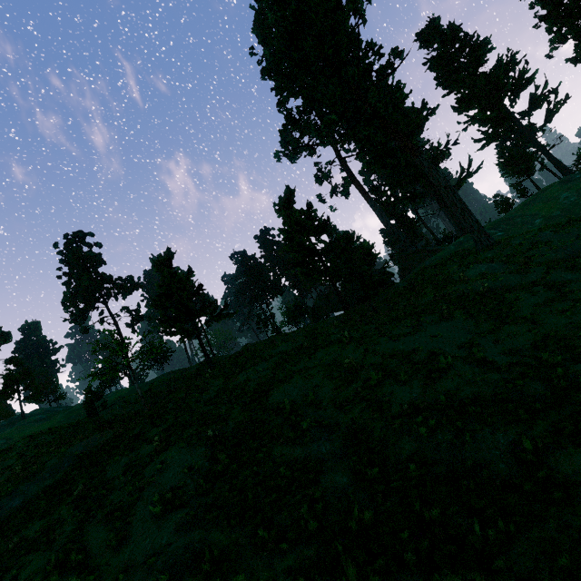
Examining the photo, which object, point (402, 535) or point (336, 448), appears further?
point (336, 448)

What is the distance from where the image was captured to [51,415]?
37594mm

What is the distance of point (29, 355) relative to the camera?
7050cm

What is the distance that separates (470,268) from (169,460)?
86.1 ft

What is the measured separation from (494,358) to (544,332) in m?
4.28

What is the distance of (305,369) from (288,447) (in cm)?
673

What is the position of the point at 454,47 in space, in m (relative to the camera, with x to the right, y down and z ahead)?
(29.98, -44.44, 53.16)

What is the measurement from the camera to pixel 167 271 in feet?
94.8

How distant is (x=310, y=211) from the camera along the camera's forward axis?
3325 centimetres

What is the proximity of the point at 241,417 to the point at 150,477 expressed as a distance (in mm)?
4257

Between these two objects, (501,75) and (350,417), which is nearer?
(350,417)

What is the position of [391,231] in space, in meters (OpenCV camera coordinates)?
(16.84, -9.90, 48.34)

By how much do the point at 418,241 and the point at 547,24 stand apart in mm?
36779

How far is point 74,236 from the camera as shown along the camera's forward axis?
186 feet

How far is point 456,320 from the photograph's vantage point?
17.3 meters

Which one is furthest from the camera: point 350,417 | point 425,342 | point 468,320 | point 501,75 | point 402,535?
point 501,75

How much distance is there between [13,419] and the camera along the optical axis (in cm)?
4547

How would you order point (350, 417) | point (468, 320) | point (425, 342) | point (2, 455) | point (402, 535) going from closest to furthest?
1. point (402, 535)
2. point (350, 417)
3. point (425, 342)
4. point (468, 320)
5. point (2, 455)

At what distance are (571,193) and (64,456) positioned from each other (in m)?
51.3

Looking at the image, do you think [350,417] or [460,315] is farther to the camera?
[460,315]

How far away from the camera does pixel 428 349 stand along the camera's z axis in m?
13.9

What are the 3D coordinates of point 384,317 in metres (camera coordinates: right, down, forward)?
(7.03, 2.01, 21.75)

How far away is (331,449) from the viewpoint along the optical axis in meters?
9.55
